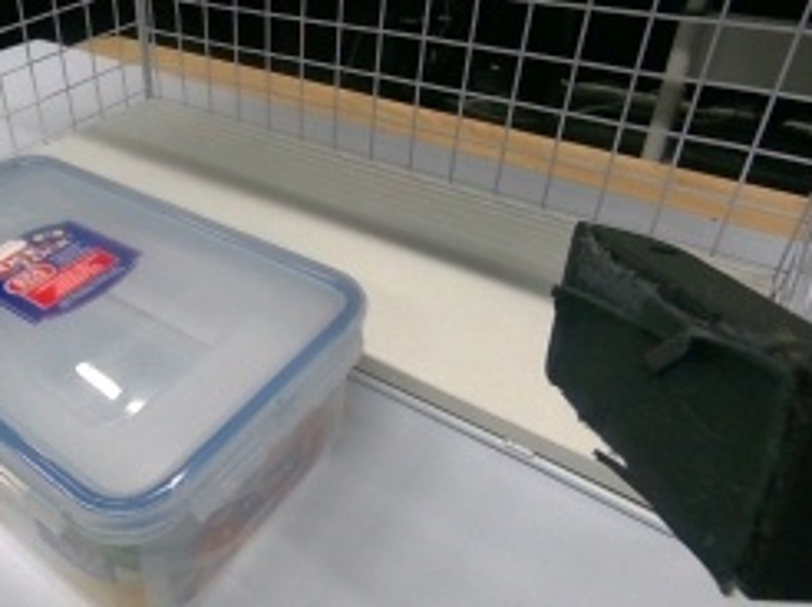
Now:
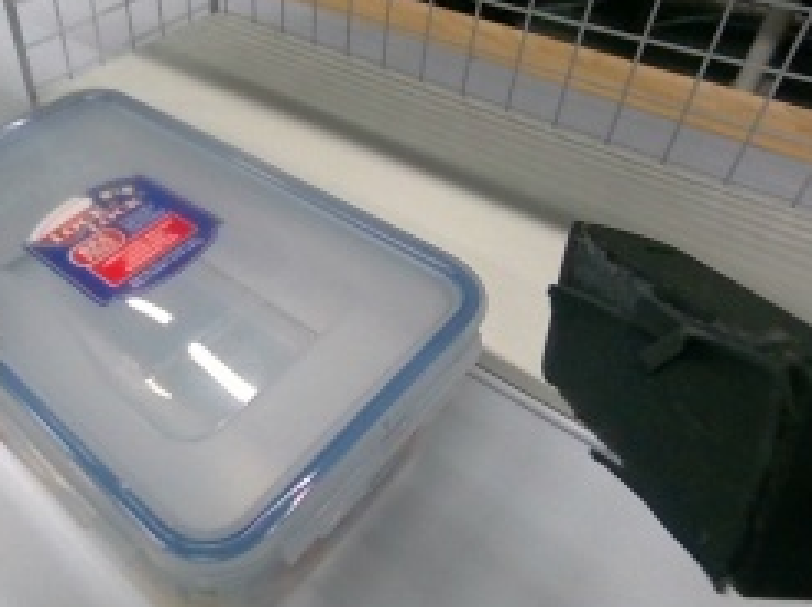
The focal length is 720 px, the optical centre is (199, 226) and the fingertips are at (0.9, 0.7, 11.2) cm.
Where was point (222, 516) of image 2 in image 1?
[135, 480]
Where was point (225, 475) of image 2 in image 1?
[137, 451]
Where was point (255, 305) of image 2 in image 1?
[166, 318]
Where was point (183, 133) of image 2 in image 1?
[111, 186]
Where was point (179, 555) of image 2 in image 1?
[98, 510]
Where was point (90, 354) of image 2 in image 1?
[23, 364]
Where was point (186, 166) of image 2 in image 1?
[111, 213]
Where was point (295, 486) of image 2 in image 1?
[199, 455]
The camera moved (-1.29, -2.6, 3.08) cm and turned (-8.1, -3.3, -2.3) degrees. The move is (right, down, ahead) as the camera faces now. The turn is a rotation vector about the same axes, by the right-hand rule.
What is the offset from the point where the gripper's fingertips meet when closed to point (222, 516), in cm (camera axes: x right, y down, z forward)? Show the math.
Same point in image 1: (135, 480)
Lens distortion: small
Corrected for the turn = (135, 480) rotated by (8.1, 3.3, 2.3) degrees = (171, 368)
Shift in y = 368 - 516 = -148 px
Pixels from centre = 368 - 226 = 142 px
Depth = (focal length * move down - pixels from centre * move ahead) / shift = (720 * (-2.6) - 142 * 3.08) / (-148) = (-1872 - 437.36) / (-148) = -2309.36 / (-148) = 15.6 cm
Right of the camera = (x - centre x) * depth / focal length = (222 - 199) * 15.6 / 720 = 0.5 cm
Down from the camera = (y - centre y) * depth / focal length = (516 - 226) * 15.6 / 720 = 6.3 cm
From the fingertips = (right, down, depth) - fingertips = (0.5, 6.3, 15.6) - (0.9, 0.7, 11.2) = (-0.4, 5.6, 4.4) cm
Is that point where the fingertips would close? no
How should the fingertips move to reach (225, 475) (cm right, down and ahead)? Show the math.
Same point in image 1: (137, 451)
Lens distortion: small
Corrected for the turn = (137, 451) rotated by (8.1, 3.3, 2.3) degrees = (173, 341)
Shift in y = 341 - 475 = -134 px
Pixels from centre = 341 - 226 = 115 px
Depth = (focal length * move down - pixels from centre * move ahead) / shift = (720 * (-2.6) - 115 * 3.08) / (-134) = (-1872 - 354.2) / (-134) = -2226.2 / (-134) = 16.6 cm
Right of the camera = (x - centre x) * depth / focal length = (225 - 199) * 16.6 / 720 = 0.6 cm
Down from the camera = (y - centre y) * depth / focal length = (475 - 226) * 16.6 / 720 = 5.7 cm
From the fingertips = (right, down, depth) - fingertips = (0.6, 5.7, 16.6) - (0.9, 0.7, 11.2) = (-0.3, 5.0, 5.4) cm
Is that point where the fingertips would close? no
